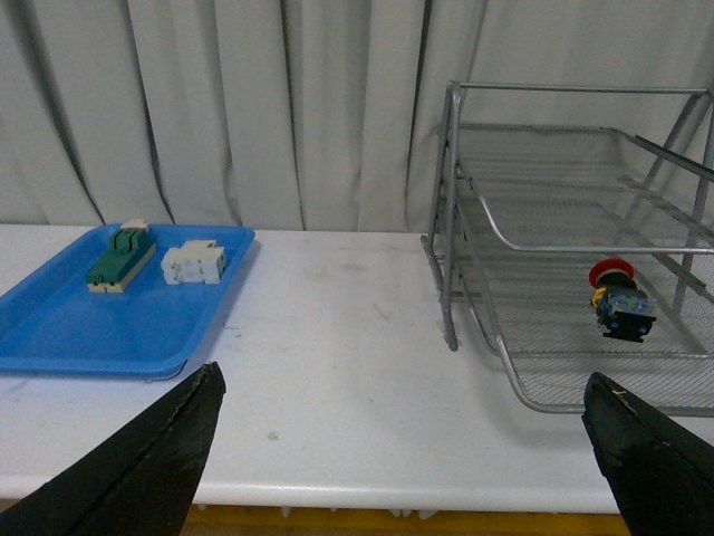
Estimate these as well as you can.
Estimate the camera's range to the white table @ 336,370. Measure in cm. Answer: 46.7 centimeters
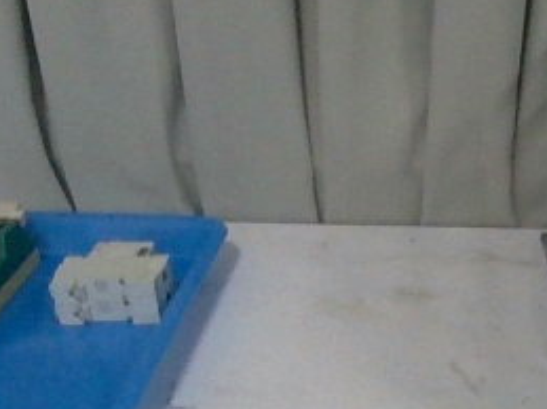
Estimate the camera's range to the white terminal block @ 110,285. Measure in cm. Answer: 61.9 centimeters
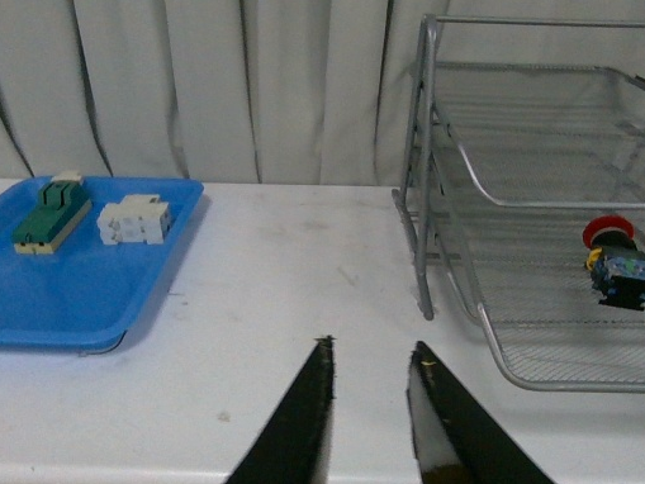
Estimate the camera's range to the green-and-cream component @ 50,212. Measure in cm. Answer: 61.4 centimeters
